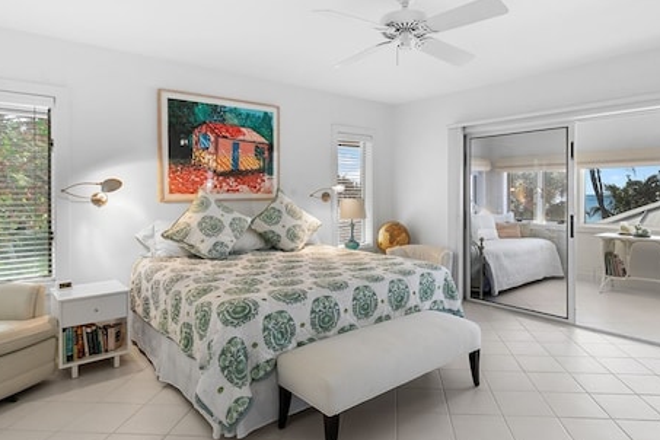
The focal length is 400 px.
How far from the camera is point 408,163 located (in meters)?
5.54

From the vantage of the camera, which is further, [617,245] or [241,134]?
[617,245]

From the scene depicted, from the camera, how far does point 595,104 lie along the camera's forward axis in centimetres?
352

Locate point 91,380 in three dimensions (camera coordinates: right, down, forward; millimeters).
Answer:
(-1665, 1119, 3113)

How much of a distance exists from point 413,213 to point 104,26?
157 inches

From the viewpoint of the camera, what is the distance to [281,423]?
96.3 inches

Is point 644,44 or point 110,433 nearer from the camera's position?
point 110,433

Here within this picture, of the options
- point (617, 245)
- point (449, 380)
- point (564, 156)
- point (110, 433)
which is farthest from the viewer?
point (617, 245)

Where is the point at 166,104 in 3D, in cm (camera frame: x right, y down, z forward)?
(-152, -111, 390)

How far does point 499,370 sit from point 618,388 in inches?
31.0

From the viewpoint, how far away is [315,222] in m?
4.40

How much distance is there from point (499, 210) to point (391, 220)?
161cm

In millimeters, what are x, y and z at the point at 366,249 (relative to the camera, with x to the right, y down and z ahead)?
(522, 388, 5526)

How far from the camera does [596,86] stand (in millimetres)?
3557

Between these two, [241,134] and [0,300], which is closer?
[0,300]

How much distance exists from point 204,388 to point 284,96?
3293 millimetres

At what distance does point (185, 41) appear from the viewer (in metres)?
3.36

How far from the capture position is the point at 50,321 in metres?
3.00

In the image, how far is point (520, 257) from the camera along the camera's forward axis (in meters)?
4.59

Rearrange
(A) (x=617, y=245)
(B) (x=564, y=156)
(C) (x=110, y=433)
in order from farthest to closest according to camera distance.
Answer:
(A) (x=617, y=245)
(B) (x=564, y=156)
(C) (x=110, y=433)

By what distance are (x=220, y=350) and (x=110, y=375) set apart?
4.76ft

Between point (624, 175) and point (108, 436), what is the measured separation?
21.5 ft

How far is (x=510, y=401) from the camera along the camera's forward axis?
2.62m
